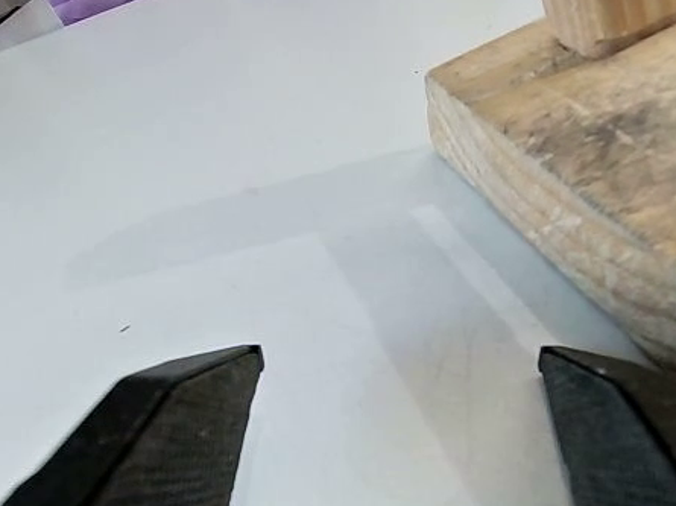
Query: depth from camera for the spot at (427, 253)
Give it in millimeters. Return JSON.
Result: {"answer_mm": 132}
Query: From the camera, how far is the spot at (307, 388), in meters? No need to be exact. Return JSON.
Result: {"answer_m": 0.11}
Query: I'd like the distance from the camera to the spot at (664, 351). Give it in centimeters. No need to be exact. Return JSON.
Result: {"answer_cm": 8}
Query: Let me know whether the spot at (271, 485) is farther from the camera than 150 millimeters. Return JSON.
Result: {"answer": false}
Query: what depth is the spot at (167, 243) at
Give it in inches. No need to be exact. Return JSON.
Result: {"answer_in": 7}
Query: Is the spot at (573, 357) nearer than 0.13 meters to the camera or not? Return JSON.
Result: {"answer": true}
